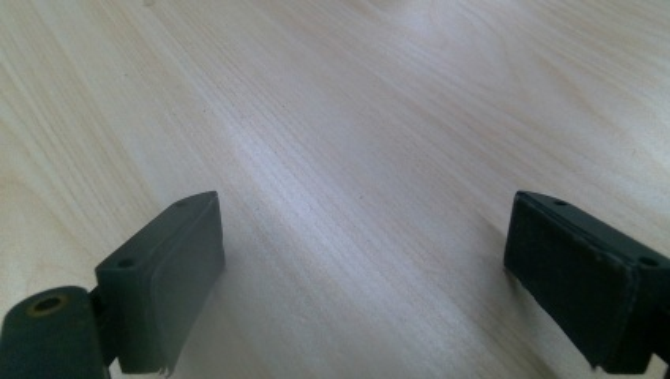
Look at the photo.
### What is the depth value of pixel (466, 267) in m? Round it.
0.10

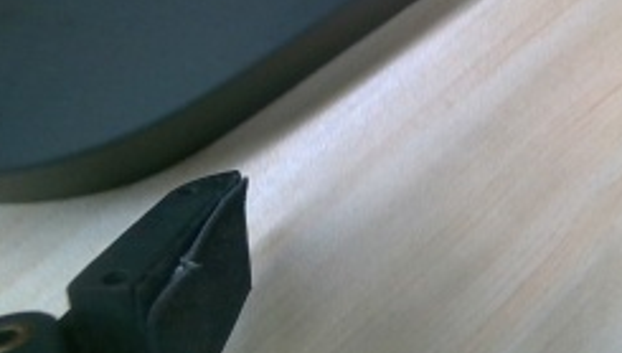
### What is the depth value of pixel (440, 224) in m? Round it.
0.13

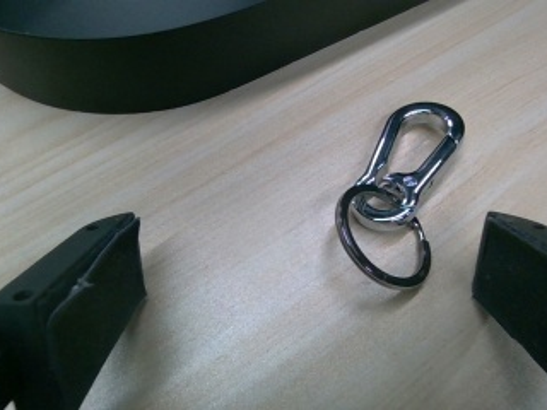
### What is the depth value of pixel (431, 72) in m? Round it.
0.14

